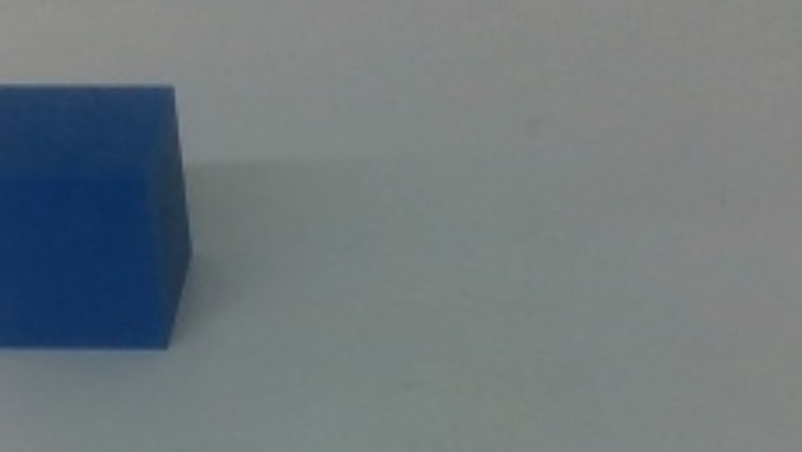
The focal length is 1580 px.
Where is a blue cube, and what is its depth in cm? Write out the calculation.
Pixel: (61, 173)
Edges: (64, 85), (64, 345)
Size in the image = 345 − 85 = 260 px
True size ≈ 6.5 cm
Depth = focal length × true size / size in the image = 1580 × 6.5 / 260 = 39.5 cm
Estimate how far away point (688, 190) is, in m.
0.458
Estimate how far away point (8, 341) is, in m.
0.400
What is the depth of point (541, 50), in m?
0.544
